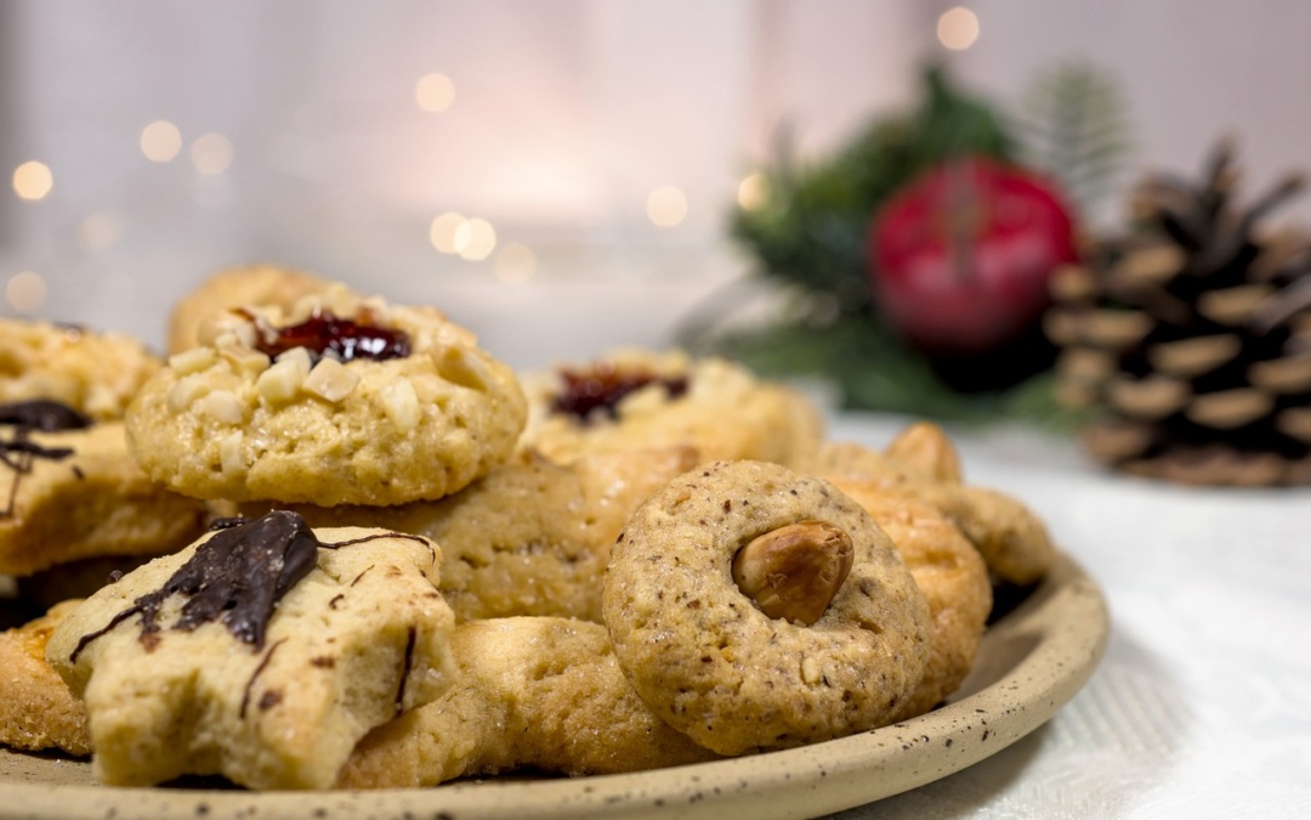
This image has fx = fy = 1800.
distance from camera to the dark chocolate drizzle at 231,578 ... 185 millimetres.
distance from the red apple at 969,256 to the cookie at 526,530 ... 193 millimetres.
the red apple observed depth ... 386 millimetres.
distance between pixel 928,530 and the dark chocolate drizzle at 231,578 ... 86 millimetres.
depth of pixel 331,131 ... 532 millimetres.
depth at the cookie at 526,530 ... 219 millimetres.
